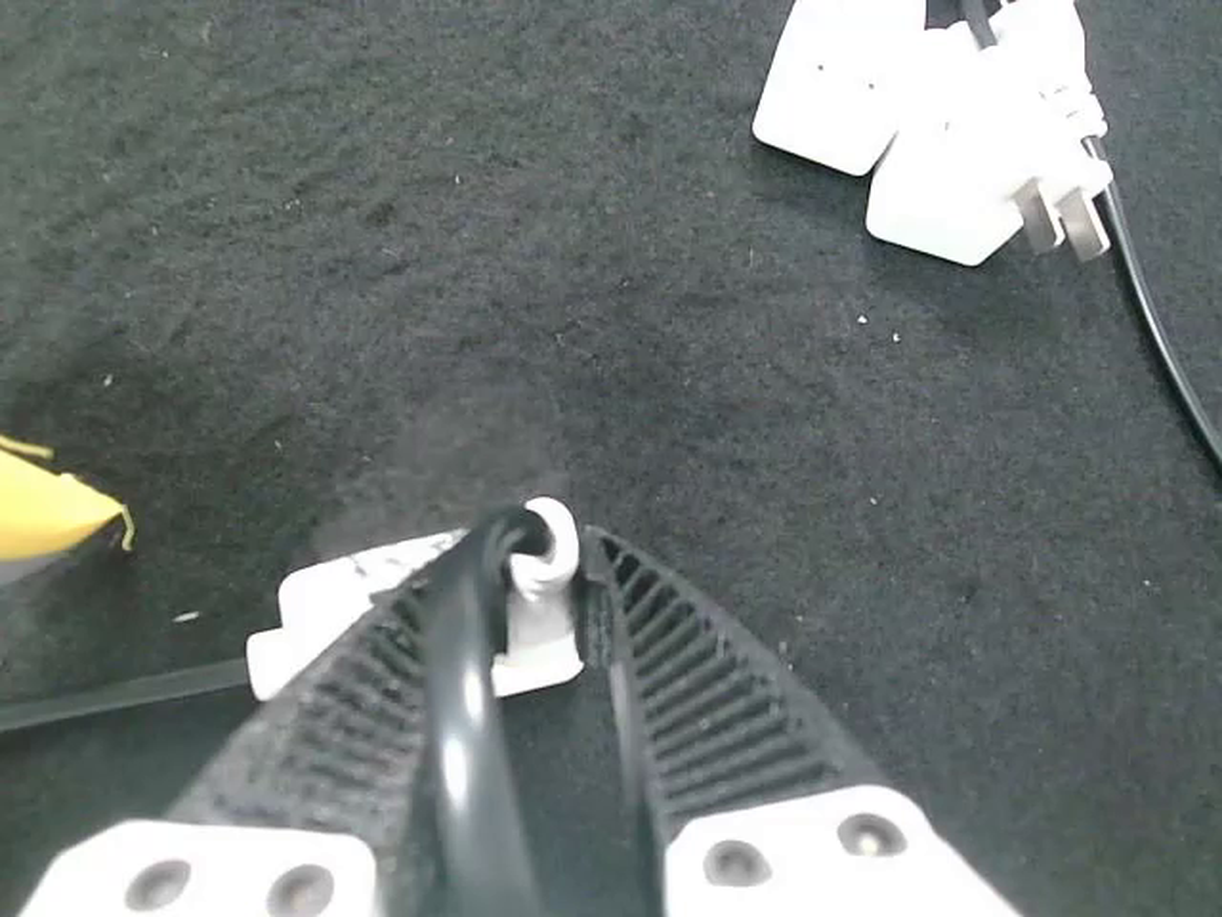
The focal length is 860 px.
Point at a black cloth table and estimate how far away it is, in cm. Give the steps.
Position in the image: (384, 232)
Edge pixels: (56, 458), (1201, 458)
Apparent size = 1201 - 56 = 1145 px
Physical size ≈ 24.2 cm
Distance = focal length × physical size / apparent size = 860 × 24.2 / 1145 = 18.2 cm
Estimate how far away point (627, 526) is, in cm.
17.7
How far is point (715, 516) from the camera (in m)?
0.180
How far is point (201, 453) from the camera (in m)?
0.171
